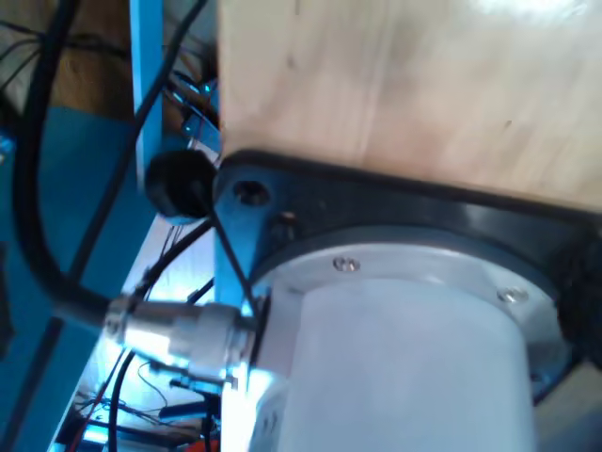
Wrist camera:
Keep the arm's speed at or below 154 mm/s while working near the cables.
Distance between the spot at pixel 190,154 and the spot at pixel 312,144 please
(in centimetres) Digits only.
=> 5
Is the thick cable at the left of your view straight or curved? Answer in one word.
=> Curved
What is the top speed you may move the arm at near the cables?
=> You may move the arm at up to 154 mm/s near the cables.
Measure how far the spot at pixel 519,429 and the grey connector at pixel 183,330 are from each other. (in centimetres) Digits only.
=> 11
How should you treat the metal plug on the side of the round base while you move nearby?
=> Avoid bumping it or pulling its cable.
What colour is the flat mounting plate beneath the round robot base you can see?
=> The mounting plate is black.
